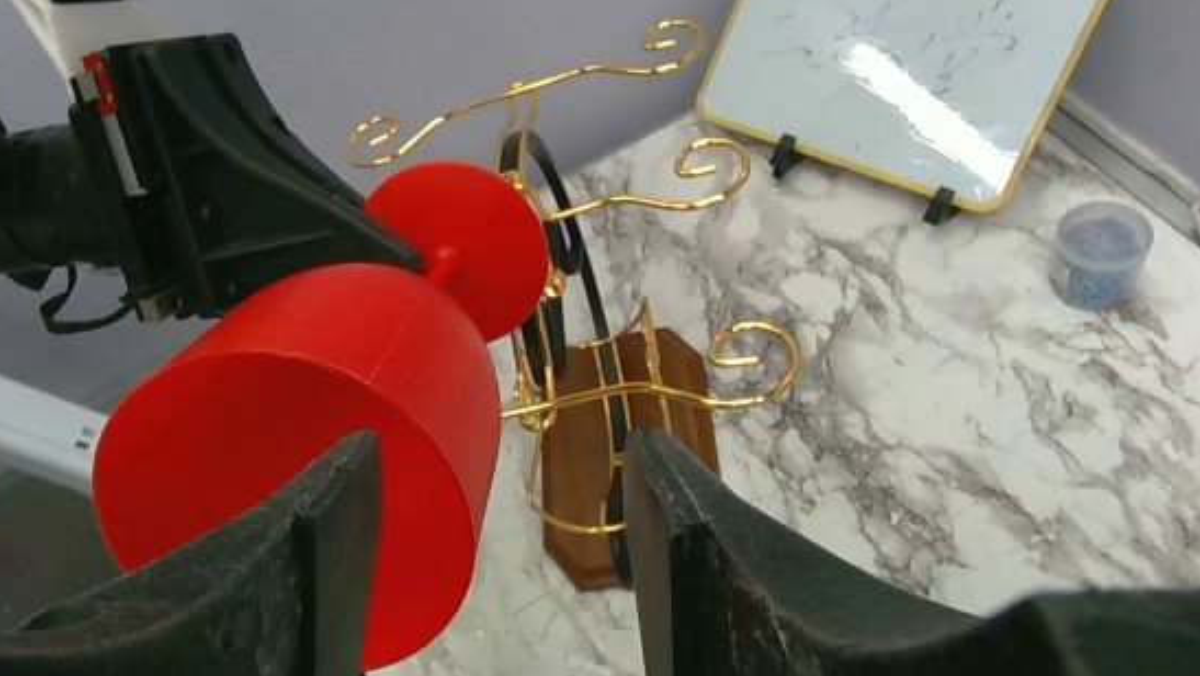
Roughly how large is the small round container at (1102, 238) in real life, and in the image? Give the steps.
Real span: about 7.8 cm
Opposite edges: (1074, 306), (1118, 205)
Span in the image = sqrt((1118 - 1074)^2 + (306 - 205)^2) = 110 px
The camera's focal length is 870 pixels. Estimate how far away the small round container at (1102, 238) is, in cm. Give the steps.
Distance from the camera = focal length * real span / span in the image = 870 * 7.8 / 110 = 61.7 cm
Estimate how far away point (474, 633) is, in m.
0.65
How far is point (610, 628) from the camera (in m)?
0.61
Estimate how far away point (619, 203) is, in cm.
80.9
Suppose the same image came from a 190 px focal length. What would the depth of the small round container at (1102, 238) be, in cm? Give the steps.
Distance from the camera = focal length * real span / span in the image = 190 * 7.8 / 110 = 13.5 cm
